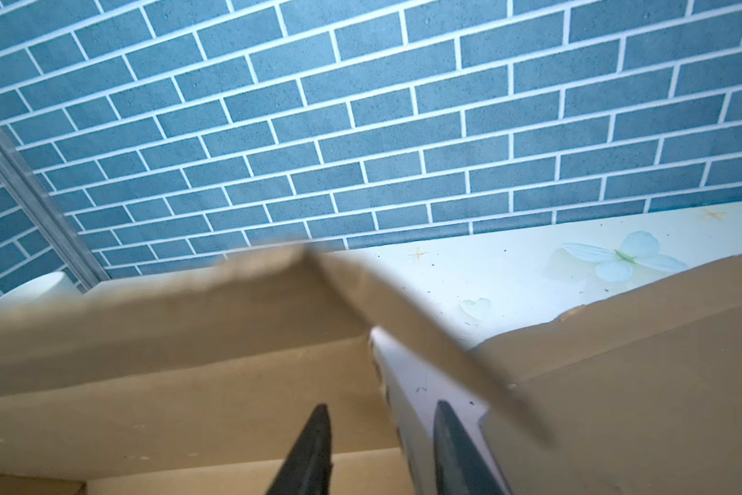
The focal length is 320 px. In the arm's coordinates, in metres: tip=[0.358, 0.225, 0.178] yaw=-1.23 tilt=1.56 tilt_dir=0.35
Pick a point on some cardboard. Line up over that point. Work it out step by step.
Cardboard: at (669, 377)
Spot straight below the gripper: below the picture
Offset right in the picture: about 0.203 m
Offset up in the picture: about 0.115 m
Picture right, in the arm's axes = (cos(yaw), sin(yaw)) = (cos(-1.23), sin(-1.23)) = (0.334, -0.942)
Picture up, in the arm's axes = (-sin(yaw), cos(yaw)) = (0.942, 0.334)
Move = offset right * picture right + offset up * picture up = 0.203 * (0.334, -0.942) + 0.115 * (0.942, 0.334) = (0.176, -0.153) m
Target = tip + move = (0.358, 0.225) + (0.176, -0.153) = (0.534, 0.072) m
Length of the move = sqrt(0.176^2 + (-0.153)^2) = 0.233 m
Lined up already (within 0.02 m)? 0.233 >= 0.02, so no
